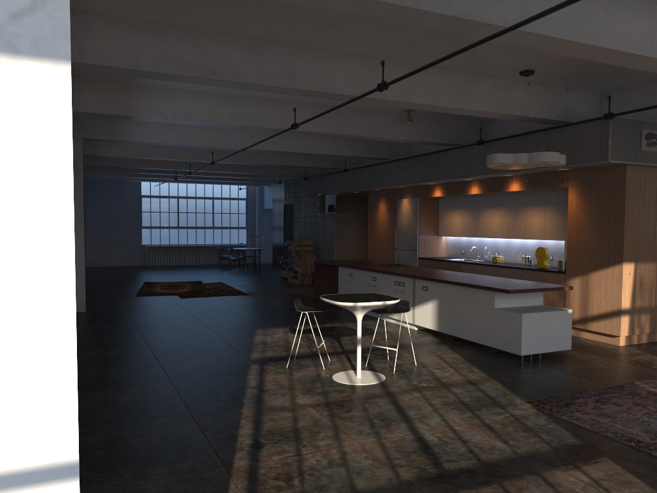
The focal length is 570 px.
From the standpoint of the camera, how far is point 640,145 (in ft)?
27.2

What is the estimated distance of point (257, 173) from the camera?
18735 millimetres

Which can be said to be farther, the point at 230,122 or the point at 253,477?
the point at 230,122

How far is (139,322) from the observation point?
405 inches

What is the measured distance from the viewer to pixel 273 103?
9.91m

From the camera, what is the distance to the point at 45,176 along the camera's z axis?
0.83 metres

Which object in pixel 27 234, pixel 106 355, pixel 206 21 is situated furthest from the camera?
pixel 106 355

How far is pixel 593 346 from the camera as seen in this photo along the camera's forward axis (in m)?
8.53

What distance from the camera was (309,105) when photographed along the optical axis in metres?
10.2

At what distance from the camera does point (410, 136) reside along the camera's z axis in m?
11.2

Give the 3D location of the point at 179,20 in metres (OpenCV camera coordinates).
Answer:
(-1.86, -2.56, 6.12)

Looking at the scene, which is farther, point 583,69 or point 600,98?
point 600,98

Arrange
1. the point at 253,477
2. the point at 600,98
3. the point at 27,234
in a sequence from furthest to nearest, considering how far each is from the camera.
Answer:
1. the point at 600,98
2. the point at 253,477
3. the point at 27,234

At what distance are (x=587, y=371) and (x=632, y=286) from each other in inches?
86.9

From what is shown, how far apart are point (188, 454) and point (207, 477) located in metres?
0.47

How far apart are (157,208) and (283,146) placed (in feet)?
43.7

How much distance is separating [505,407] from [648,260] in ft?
14.9

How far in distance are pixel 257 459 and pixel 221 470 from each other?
295 mm

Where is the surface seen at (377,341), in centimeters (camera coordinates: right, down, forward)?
(38, 127, 874)

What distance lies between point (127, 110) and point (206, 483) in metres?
6.77

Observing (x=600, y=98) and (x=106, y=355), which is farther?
(x=600, y=98)

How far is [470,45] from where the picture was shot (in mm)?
4894

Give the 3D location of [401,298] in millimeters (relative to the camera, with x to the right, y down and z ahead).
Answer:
(871, 704, 10032)
